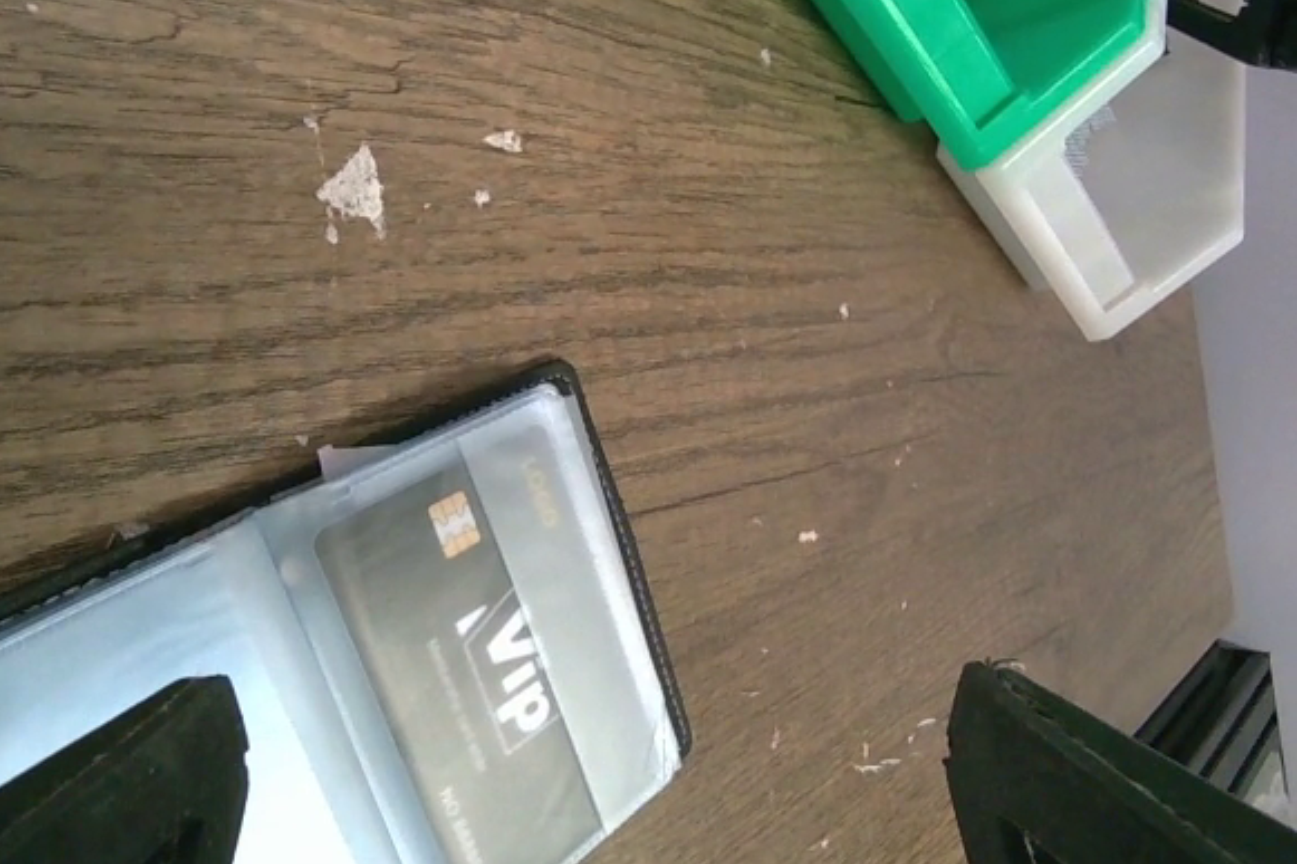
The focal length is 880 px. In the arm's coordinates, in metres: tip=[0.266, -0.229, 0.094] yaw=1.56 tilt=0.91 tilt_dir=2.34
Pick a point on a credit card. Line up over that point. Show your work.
Credit card: pixel (416, 568)
Where the gripper would land: (302, 660)
Gap right in the picture ≈ 0.021 m
Gap up in the picture ≈ 0.015 m
Picture right, in the arm's axes = (cos(yaw), sin(yaw)) = (cos(1.56), sin(1.56)) = (0.011, 1.000)
Picture up, in the arm's axes = (-sin(yaw), cos(yaw)) = (-1.000, 0.011)
Move = gap right × picture right + gap up × picture up = 0.021 × (0.011, 1.000) + 0.015 × (-1.000, 0.011) = (-0.015, 0.021) m
Goal = tip + move = (0.266, -0.229) + (-0.015, 0.021) = (0.251, -0.208) m
Length of the move = √((-0.015)² + 0.021²) = 0.026 m
Lined up before moving (within 0.02 m)? 0.026 ≥ 0.02, so no
